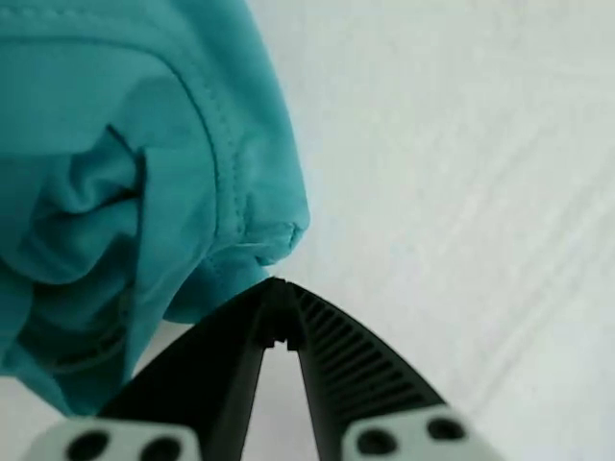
Quick one: the tabletop at (460, 193) or the teal shirt at (124, 163), which is farther out from the camera? tabletop
How far is the teal shirt at (124, 163) to the tabletop at (460, 193), in m? No need to be exact. Just the number. 0.10
Farther one, the spot at (69, 340) or the spot at (397, 329)? spot at (397, 329)
Could you tell me how far apart the spot at (397, 329) and the spot at (541, 373) really are, in m? No need to be exact. Just the number. 0.06
Find the distance between the spot at (290, 204) and the camera. I need it in m. No need to be exact. Just the number. 0.12
the depth at the spot at (541, 373), in m? No need to be exact. Just the number. 0.16
The spot at (69, 340) to the spot at (506, 187), how far, in m? No need to be exact. Just the number. 0.14
Please tell me the depth of the spot at (573, 211) as seen from the camera. I need it in m. No need to be exact. Just the number. 0.13
